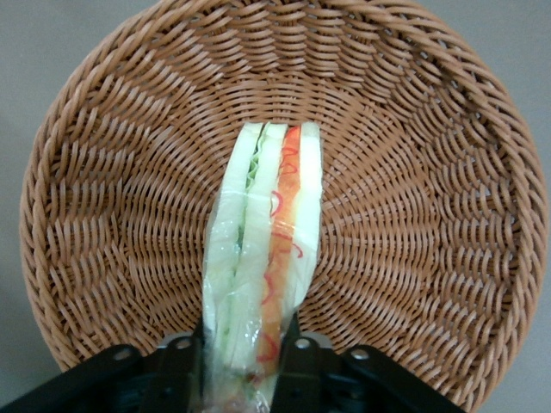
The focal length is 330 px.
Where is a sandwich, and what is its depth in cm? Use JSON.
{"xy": [263, 258], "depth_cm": 13.9}
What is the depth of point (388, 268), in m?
0.22
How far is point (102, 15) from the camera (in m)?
0.23
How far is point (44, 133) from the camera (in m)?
0.18
